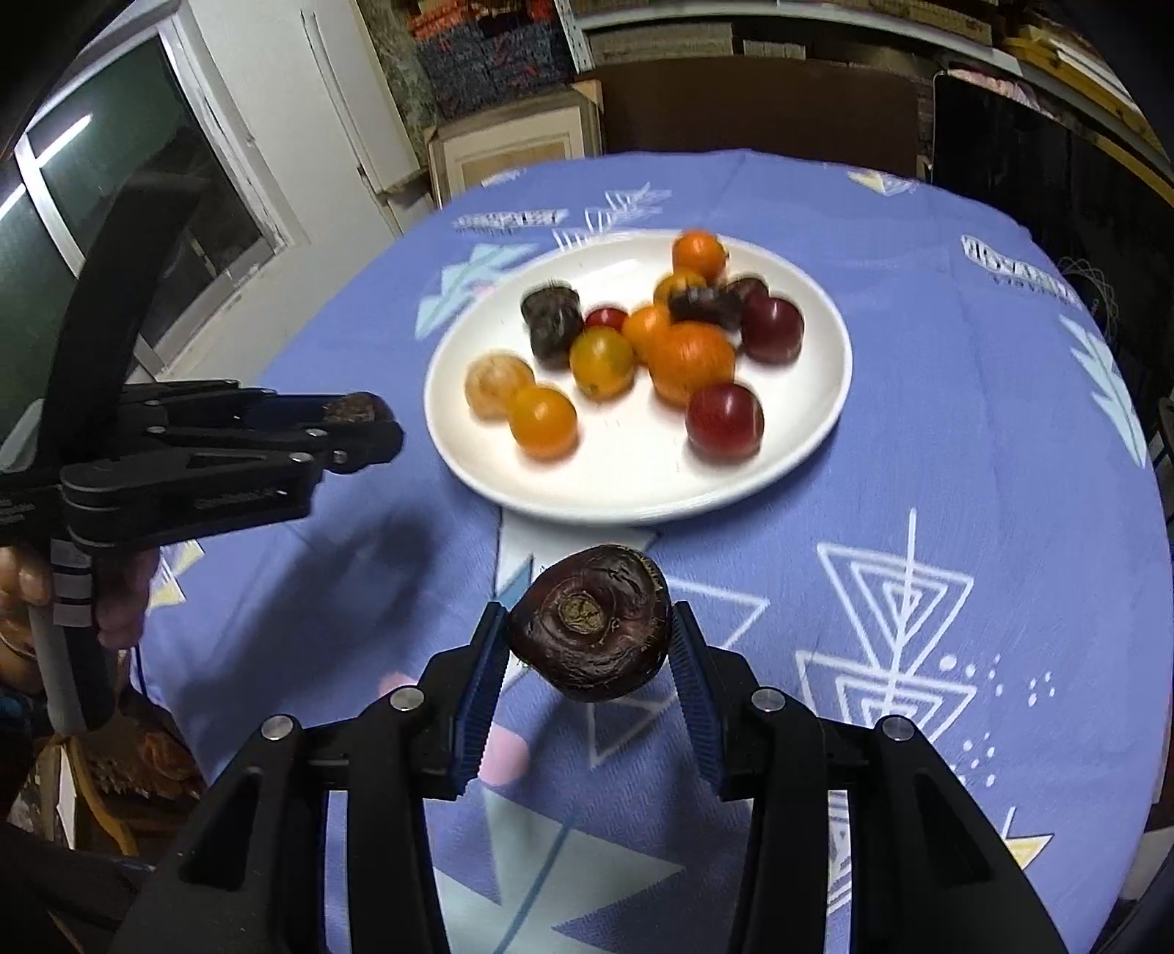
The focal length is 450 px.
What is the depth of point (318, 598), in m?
0.239
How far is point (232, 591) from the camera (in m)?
0.261
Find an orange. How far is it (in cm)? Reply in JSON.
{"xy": [695, 356], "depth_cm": 21.3}
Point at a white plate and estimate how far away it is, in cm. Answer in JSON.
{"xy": [633, 468], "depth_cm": 23.0}
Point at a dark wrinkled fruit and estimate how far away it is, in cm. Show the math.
Position in the image: (593, 627)
Edges: (550, 682), (649, 559)
Apparent size = √((649 - 550)² + (682 - 559)²) = 158 px
Physical size ≈ 4.0 cm
Distance from the camera = focal length · physical size / apparent size = 450 · 4.0 / 158 = 11.4 cm
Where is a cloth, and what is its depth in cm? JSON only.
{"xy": [569, 826], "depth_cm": 15.0}
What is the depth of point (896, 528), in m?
0.183
